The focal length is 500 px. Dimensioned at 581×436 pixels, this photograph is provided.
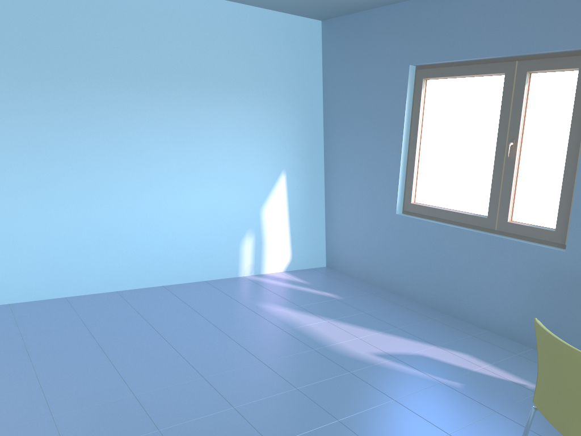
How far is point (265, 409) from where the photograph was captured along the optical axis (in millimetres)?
2532

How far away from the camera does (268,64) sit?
4786mm

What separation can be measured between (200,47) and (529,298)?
10.8ft

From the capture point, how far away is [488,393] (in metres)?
2.81

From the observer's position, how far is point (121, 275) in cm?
416

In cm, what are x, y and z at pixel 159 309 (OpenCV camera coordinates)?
(-99, 69, 380)

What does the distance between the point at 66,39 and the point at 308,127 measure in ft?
7.58

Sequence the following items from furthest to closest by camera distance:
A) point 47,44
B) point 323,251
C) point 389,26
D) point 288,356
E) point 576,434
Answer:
point 323,251
point 389,26
point 47,44
point 288,356
point 576,434

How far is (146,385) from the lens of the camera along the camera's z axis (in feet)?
8.86

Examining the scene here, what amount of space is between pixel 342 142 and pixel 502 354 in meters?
2.47

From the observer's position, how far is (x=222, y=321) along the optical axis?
364 cm

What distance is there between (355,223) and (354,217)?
0.06m

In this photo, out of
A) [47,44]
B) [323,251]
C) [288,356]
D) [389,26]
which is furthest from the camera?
[323,251]

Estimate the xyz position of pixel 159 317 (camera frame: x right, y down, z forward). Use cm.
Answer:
(-95, 72, 366)

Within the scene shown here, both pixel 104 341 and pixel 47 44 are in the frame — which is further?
pixel 47 44

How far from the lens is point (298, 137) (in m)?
5.01

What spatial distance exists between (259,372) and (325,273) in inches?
86.9

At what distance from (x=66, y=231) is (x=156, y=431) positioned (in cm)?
212

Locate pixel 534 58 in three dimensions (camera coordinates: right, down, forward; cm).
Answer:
(166, -108, 341)

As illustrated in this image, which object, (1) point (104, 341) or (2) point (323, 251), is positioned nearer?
(1) point (104, 341)

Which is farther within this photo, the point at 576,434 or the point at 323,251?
the point at 323,251

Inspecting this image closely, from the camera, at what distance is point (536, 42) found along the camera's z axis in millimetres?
3319

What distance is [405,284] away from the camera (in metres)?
4.38
